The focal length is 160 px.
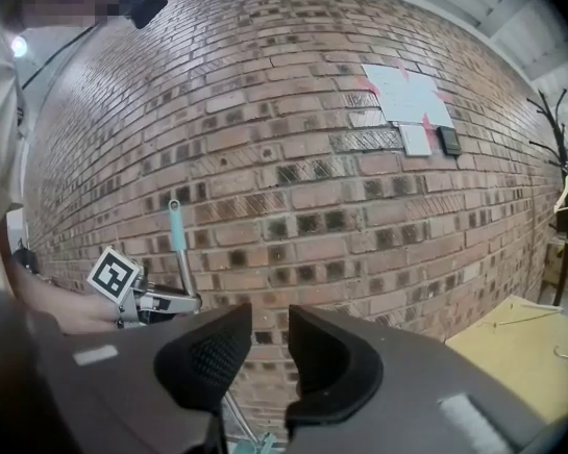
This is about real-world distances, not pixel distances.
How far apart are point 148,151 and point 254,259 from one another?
0.48 metres

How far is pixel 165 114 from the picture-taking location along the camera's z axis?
0.36m

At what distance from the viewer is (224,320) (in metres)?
0.07

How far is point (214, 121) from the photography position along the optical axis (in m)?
0.35

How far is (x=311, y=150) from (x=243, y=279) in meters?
0.36

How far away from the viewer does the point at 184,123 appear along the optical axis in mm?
358

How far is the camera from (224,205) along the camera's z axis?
1.203 ft

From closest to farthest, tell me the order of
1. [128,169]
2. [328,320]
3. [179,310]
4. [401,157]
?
[328,320] < [179,310] < [401,157] < [128,169]

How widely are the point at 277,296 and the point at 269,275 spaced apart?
0.06 m

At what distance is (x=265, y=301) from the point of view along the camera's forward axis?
14.83 inches

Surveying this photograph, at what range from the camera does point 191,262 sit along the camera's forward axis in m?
0.38

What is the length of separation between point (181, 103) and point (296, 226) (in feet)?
1.68

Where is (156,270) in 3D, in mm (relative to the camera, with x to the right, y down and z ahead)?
(-390, 134, 387)

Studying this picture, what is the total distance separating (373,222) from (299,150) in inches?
9.65

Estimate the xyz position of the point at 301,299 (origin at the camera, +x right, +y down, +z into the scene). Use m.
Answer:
(0.046, 0.181, 0.373)

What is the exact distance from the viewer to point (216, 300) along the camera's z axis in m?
0.38

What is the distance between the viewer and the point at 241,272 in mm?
374

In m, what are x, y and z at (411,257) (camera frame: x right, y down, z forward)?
(0.336, 0.079, 0.355)

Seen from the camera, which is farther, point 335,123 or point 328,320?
point 335,123

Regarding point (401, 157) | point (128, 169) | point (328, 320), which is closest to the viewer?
point (328, 320)

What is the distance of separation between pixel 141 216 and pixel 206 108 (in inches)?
15.06

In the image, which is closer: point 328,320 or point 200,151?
point 328,320

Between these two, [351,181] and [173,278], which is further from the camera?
[173,278]
